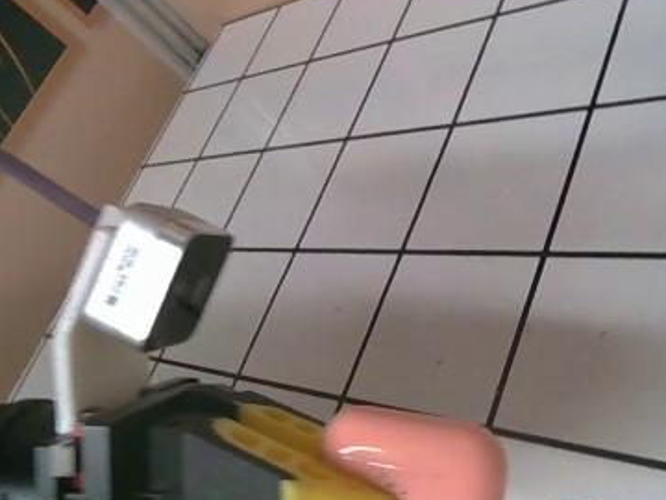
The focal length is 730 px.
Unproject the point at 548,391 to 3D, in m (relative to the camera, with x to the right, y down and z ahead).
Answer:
(0.103, 0.067, 0.343)

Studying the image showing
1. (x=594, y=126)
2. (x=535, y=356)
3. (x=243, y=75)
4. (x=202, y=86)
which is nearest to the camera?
(x=535, y=356)

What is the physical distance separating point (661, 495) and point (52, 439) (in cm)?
23.0

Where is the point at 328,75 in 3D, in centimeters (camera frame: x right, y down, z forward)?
(-0.4, -15.1, 64.0)

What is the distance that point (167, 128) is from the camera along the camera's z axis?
2.619 feet

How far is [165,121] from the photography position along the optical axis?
2.660ft

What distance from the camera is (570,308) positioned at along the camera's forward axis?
0.361 meters

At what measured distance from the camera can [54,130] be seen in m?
0.800

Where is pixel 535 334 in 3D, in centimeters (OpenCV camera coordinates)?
(10.2, 4.3, 36.5)

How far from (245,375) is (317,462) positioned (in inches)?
10.77

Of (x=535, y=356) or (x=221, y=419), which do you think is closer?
(x=221, y=419)

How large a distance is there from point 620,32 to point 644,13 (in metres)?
0.017

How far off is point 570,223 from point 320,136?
259 millimetres

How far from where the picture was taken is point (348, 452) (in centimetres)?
22.3

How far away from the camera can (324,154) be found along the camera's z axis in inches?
22.69

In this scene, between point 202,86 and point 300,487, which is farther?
point 202,86

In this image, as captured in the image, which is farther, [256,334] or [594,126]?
[256,334]

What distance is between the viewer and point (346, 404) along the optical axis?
0.418m

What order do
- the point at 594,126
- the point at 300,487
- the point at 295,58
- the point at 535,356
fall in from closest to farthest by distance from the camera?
the point at 300,487 < the point at 535,356 < the point at 594,126 < the point at 295,58

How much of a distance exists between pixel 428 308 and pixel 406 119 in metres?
0.171

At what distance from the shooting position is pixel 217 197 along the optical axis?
2.120 feet

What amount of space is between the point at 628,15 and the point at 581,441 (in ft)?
0.892

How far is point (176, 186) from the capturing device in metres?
0.707
